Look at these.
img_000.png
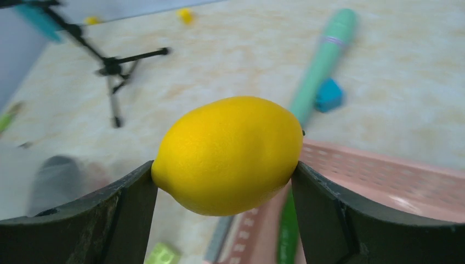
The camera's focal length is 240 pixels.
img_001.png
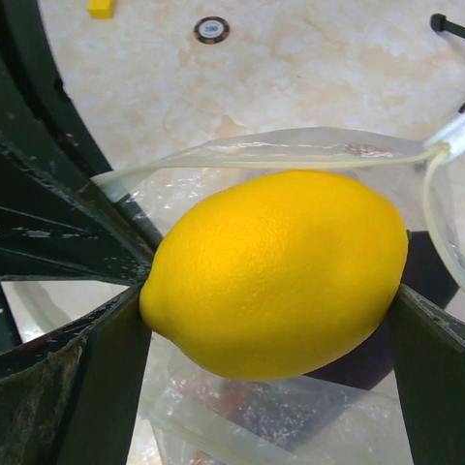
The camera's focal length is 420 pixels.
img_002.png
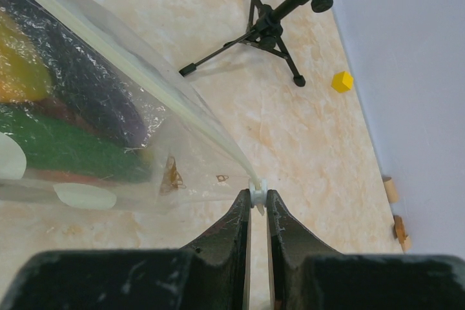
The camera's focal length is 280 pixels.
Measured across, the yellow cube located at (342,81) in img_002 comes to 3.7 cm.
